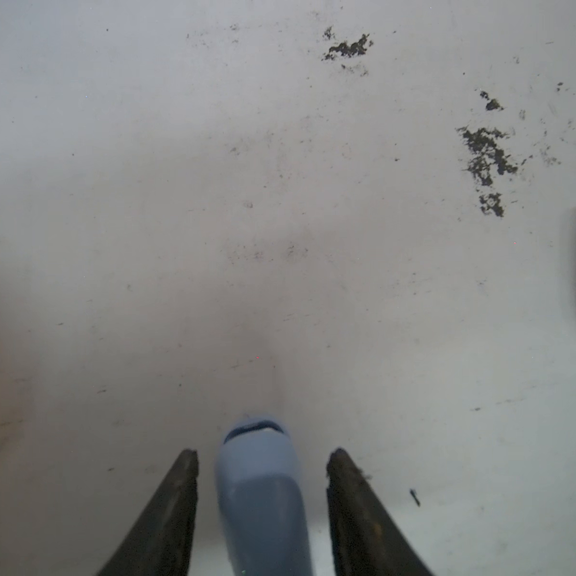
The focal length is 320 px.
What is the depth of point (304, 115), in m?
0.165
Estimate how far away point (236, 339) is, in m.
0.136
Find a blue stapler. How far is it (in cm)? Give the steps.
Location: (260, 498)
Endpoints: (218, 505), (301, 494)
Size in the image = sqrt((301 - 218)^2 + (505 - 494)^2) = 84 px
Physical size: about 2.3 cm
Distance from the camera = focal length * physical size / size in the image = 320 * 2.3 / 84 = 8.8 cm
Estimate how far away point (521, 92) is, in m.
0.172
